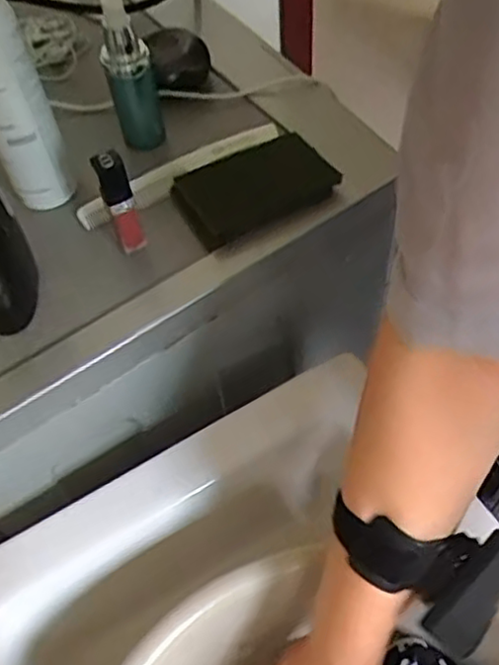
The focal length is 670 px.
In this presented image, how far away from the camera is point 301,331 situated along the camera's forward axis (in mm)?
594

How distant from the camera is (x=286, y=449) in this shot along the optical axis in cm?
50.4

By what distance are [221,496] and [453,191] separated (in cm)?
31.1

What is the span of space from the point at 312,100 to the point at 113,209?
0.754ft

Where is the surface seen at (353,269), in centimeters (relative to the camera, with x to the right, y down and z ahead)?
(9.0, -5.3, 58.6)

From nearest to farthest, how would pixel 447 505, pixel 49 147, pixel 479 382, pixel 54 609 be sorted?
pixel 479 382
pixel 447 505
pixel 54 609
pixel 49 147

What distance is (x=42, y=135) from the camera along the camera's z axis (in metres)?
0.493

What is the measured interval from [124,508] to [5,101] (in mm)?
282

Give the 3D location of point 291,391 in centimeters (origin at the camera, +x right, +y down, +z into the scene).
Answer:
(3.3, 4.6, 51.5)

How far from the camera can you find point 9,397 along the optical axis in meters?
0.442

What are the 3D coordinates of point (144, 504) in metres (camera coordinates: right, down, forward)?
(-0.074, 0.122, 0.472)

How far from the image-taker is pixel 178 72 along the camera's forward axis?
582 millimetres

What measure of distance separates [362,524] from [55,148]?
0.345 meters

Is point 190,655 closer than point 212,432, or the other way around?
point 190,655

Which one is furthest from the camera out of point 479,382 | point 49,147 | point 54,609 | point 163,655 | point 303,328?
point 303,328

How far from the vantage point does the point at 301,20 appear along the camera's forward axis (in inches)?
43.50

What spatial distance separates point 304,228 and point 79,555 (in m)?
0.284

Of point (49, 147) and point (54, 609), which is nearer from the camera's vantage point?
point (54, 609)

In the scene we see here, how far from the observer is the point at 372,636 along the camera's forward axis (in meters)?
0.356

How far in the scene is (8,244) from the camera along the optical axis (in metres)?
0.502

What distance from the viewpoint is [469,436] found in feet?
1.052

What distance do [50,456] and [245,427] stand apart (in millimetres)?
142

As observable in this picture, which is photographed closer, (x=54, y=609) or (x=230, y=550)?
(x=54, y=609)
